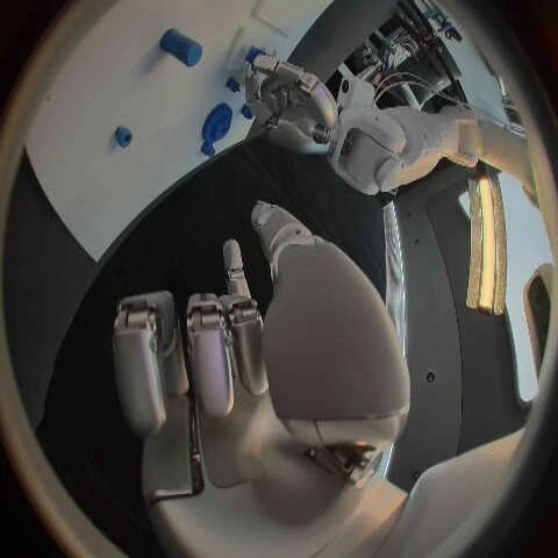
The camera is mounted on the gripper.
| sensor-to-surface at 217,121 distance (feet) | 0.6 |
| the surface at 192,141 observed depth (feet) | 0.6 |
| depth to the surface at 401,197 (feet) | 6.8 |
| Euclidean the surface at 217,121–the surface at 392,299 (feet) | 6.3 |
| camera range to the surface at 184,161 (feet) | 0.7 |
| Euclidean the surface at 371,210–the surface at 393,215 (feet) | 2.2 |
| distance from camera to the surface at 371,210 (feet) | 6.0 |
